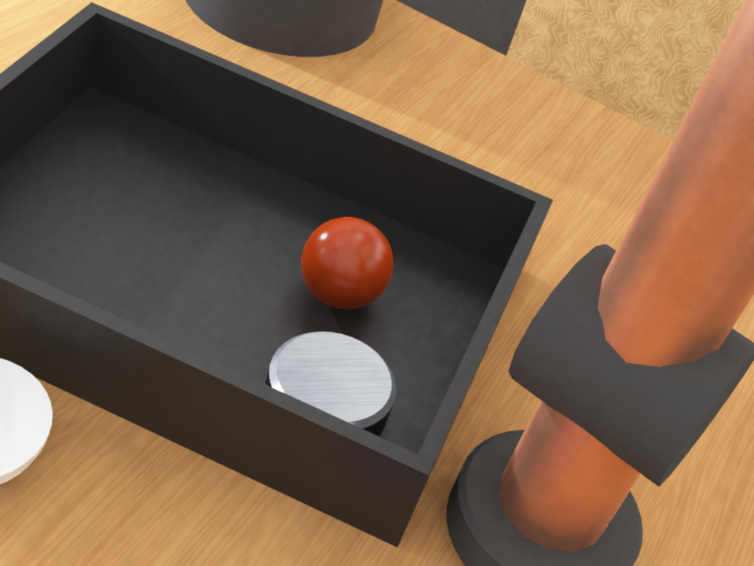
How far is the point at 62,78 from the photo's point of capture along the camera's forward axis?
0.937 meters

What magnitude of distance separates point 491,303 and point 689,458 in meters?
0.189

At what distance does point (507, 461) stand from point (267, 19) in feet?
1.647

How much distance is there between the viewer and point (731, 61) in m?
0.523

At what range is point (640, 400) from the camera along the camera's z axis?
0.614 metres

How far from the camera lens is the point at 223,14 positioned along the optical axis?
1.087 m

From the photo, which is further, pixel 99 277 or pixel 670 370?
pixel 99 277

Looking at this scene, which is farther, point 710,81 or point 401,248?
point 401,248

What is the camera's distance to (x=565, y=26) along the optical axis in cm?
175.1

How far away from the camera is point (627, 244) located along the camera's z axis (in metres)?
0.605

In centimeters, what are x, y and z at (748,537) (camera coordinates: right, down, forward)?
(25.4, 17.4, 81.5)

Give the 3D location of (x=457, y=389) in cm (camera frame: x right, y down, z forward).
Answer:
(5.0, 6.6, 74.5)

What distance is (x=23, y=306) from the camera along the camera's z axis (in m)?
0.731

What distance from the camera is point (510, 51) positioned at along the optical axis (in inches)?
71.57

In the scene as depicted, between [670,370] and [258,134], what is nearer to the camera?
[670,370]

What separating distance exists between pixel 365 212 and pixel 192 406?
0.286 m

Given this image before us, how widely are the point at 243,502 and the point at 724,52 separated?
39.5cm
